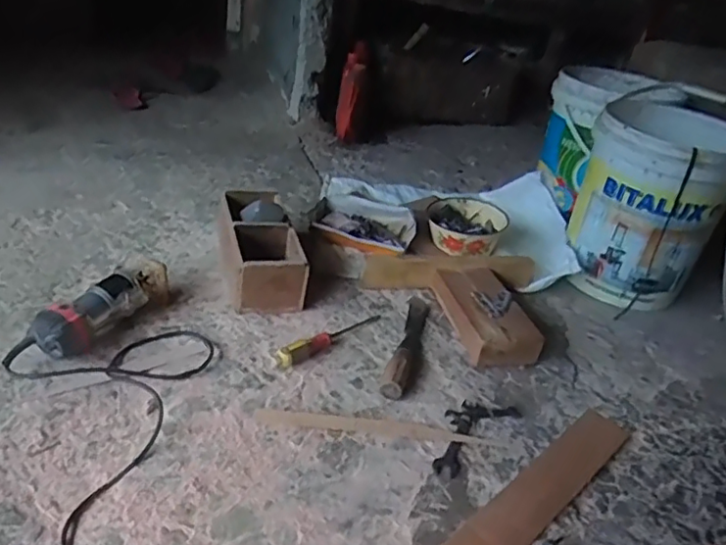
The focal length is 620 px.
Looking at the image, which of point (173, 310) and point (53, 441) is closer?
point (53, 441)

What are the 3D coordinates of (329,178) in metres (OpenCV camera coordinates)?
(-0.086, -0.242, 1.600)

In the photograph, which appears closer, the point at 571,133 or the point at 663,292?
the point at 663,292

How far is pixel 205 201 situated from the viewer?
143.1 cm

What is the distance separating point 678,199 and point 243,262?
809mm

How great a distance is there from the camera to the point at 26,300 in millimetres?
1056

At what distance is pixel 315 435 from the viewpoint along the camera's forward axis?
89.0 centimetres

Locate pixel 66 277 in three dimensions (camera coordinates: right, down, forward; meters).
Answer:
(-0.540, 0.010, 1.124)

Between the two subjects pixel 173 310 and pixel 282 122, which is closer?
pixel 173 310

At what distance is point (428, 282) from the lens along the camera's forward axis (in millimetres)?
1231

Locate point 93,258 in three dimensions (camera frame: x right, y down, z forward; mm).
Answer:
(-516, -27, 1184)

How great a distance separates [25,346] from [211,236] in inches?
17.95

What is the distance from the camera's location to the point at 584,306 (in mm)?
1282

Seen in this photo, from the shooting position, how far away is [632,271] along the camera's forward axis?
4.208 feet

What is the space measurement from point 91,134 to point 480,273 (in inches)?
42.74

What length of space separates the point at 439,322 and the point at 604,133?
52.7 cm

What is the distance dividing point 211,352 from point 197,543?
33.9 cm

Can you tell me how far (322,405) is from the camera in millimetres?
947

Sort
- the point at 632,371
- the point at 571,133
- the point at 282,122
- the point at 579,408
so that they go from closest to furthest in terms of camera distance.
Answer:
1. the point at 579,408
2. the point at 632,371
3. the point at 571,133
4. the point at 282,122

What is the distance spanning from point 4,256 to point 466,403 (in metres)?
0.878

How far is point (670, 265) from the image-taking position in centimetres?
124.0

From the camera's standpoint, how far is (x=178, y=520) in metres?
0.752

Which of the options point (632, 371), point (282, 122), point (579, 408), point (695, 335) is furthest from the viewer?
point (282, 122)
